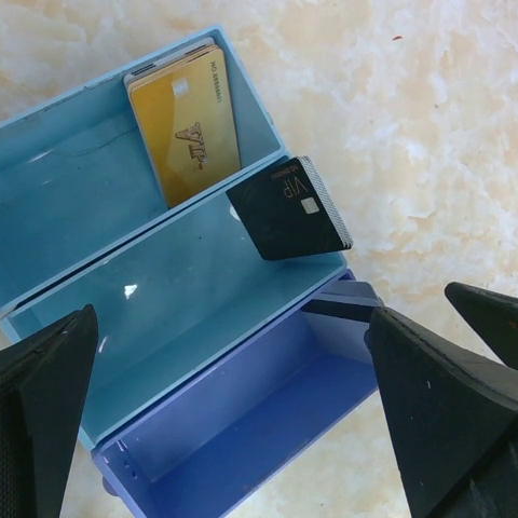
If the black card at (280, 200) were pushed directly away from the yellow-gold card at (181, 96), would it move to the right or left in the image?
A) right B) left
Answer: A
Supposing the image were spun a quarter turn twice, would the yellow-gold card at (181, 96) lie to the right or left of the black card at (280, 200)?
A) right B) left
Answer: A
